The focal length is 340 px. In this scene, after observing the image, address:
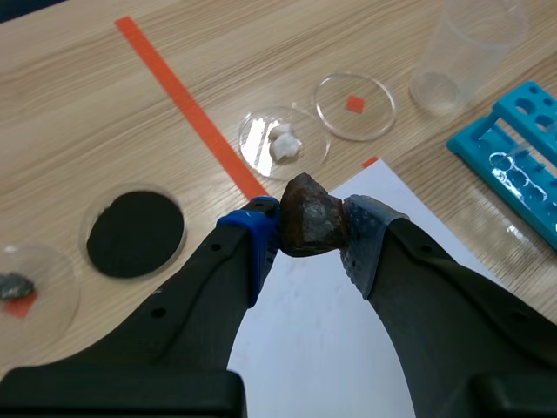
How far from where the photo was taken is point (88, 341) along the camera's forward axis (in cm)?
26.1

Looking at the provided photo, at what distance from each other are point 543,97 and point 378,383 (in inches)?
11.31

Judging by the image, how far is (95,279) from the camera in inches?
11.04

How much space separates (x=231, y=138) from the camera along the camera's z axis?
0.348 meters

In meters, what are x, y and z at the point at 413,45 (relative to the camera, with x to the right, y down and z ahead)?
(0.165, -0.212, 0.424)

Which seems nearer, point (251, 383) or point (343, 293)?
point (251, 383)

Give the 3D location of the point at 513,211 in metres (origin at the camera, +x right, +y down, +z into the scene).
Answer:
(0.230, -0.004, 0.336)

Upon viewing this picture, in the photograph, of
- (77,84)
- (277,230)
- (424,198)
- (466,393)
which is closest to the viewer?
(466,393)

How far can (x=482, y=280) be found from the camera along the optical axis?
84 mm

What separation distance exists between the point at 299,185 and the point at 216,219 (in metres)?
0.190

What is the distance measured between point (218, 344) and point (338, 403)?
20.0 cm

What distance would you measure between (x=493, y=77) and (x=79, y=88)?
1.563ft

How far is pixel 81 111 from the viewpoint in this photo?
1.144 ft

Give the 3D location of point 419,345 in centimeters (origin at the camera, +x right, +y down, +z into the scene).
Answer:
(3.9, 3.7, 9.6)

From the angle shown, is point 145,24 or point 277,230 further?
point 145,24

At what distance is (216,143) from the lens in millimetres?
343

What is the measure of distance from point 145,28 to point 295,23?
0.181 metres

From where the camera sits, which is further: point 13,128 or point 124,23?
point 124,23

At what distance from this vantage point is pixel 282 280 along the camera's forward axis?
0.956ft

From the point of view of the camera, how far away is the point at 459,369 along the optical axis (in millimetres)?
80

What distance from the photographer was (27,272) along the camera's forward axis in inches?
10.99

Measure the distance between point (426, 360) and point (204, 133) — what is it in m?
0.306

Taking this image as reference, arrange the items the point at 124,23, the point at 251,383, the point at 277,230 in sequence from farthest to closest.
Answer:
the point at 124,23
the point at 251,383
the point at 277,230
